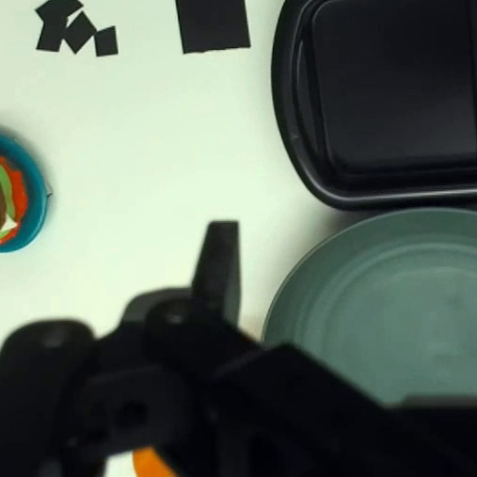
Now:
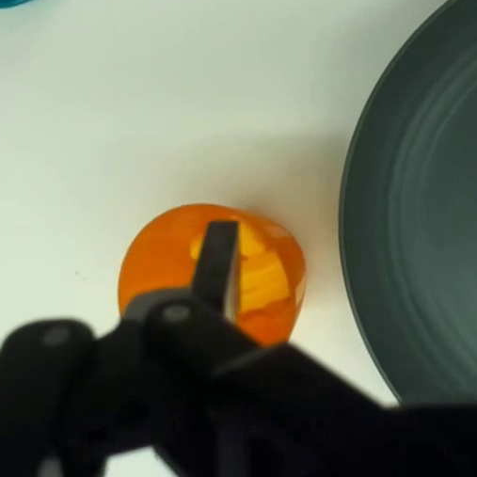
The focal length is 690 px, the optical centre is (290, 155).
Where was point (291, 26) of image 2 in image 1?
hidden
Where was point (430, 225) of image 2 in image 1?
hidden
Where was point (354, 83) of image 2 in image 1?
[260, 286]
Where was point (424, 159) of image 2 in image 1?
[312, 340]
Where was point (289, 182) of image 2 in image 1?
hidden
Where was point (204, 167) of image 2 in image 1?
hidden
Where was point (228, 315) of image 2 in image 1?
on the gripper
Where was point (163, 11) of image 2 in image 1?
[120, 245]
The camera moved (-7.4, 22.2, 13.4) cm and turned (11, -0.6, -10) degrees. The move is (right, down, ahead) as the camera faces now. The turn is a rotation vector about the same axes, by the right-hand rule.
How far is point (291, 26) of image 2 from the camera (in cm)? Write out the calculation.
In image 1: hidden, so can't triangulate
Depth ≈ 35.4 cm
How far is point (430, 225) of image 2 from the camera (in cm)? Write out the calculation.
In image 1: hidden, so can't triangulate
Depth ≈ 32.7 cm
